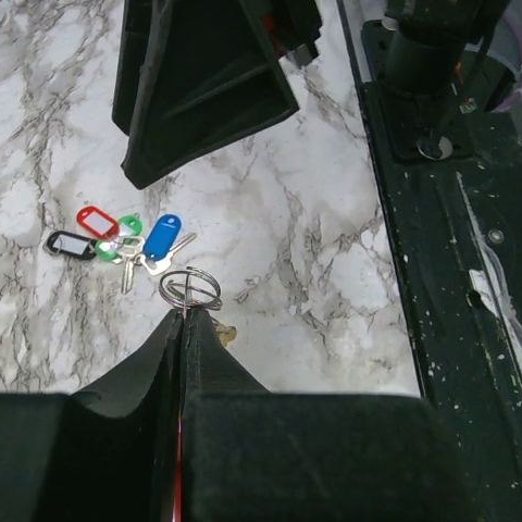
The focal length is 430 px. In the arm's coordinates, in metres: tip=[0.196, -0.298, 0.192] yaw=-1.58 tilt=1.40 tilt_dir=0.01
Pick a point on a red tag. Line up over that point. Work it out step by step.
Red tag: at (98, 222)
Spot straight below the gripper: (224, 416)
Error right in the image ≈ -0.108 m
Error up in the image ≈ 0.165 m
Image right, in the arm's axes = (cos(yaw), sin(yaw)) = (cos(-1.58), sin(-1.58)) = (-0.009, -1.000)
Image up, in the arm's axes = (-sin(yaw), cos(yaw)) = (1.000, -0.009)
Move = error right × image right + error up × image up = -0.108 × (-0.009, -1.000) + 0.165 × (1.000, -0.009) = (0.166, 0.107) m
Goal = tip + move = (0.196, -0.298) + (0.166, 0.107) = (0.362, -0.191) m
Distance to move = √(0.166² + 0.107²) = 0.197 m
Lined up before moving (within 0.02 m)? 0.197 ≥ 0.02, so no
